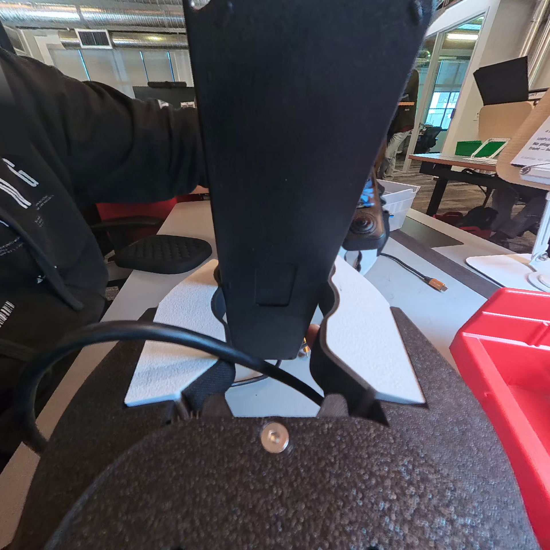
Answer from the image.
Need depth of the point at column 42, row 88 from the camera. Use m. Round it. Approx. 0.3m.
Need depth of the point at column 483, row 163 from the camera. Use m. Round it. Approx. 1.5m.
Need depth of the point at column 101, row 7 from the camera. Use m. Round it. Approx. 3.9m.
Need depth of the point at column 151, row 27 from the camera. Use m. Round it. Approx. 4.3m.
